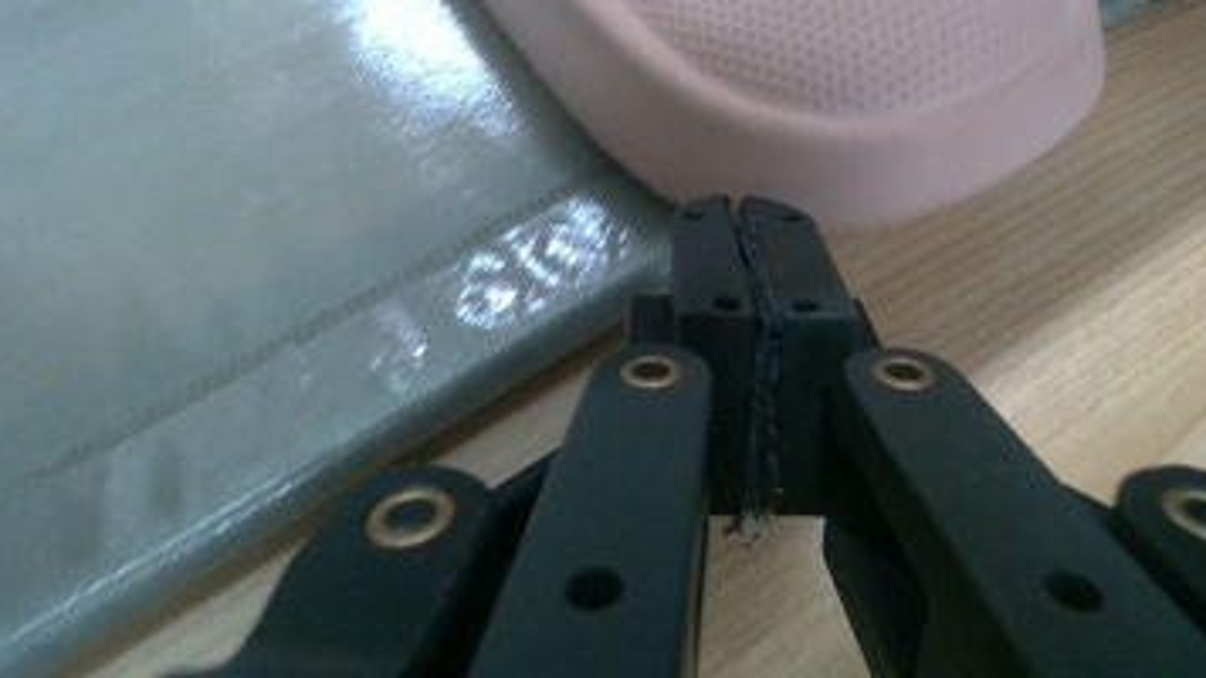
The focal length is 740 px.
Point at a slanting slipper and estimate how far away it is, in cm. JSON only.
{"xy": [811, 28], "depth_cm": 11.3}
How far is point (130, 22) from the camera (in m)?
0.16
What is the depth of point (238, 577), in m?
0.11
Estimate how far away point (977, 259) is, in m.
0.13
